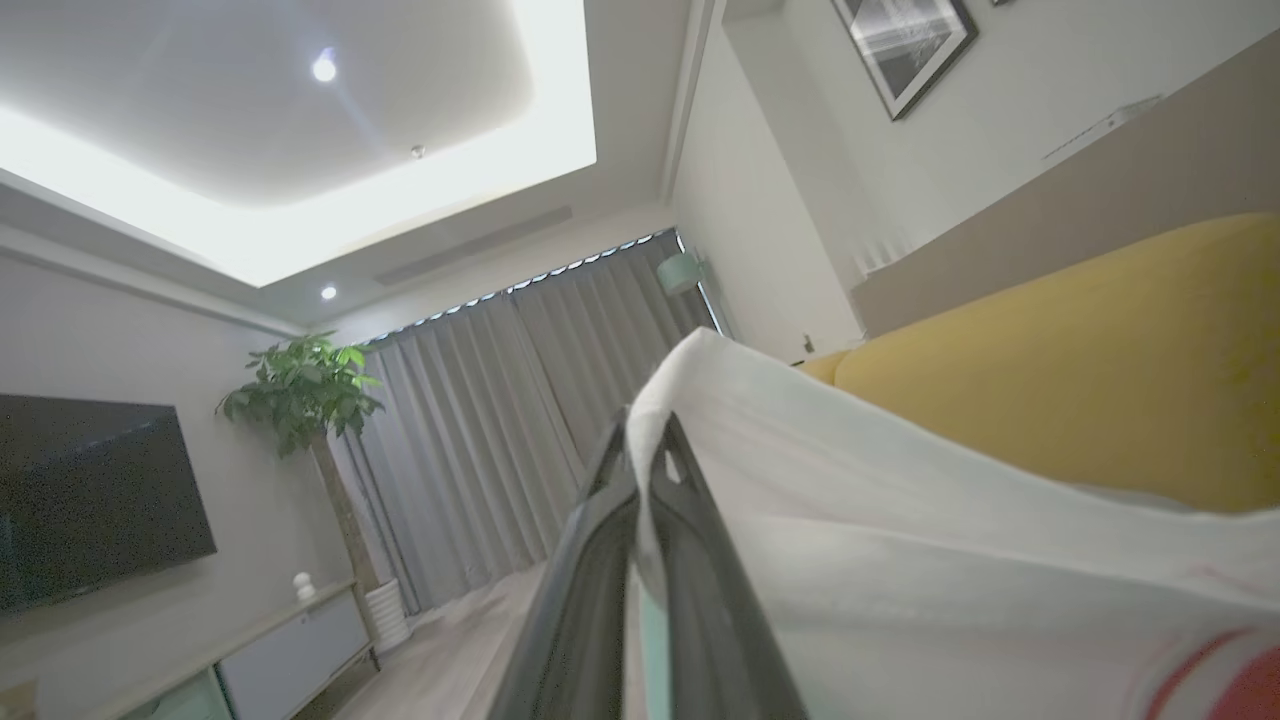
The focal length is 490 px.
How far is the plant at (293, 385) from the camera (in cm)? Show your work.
Physical size ≈ 59.4 cm
Edges: (283, 348), (311, 443)
Apparent size = sqrt((311 - 283)^2 + (443 - 348)^2) = 99 px
Distance = focal length * physical size / apparent size = 490 * 59.4 / 99 = 294.0 cm
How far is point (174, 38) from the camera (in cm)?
160.1
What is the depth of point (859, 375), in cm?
149.6
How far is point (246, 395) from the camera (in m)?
2.632
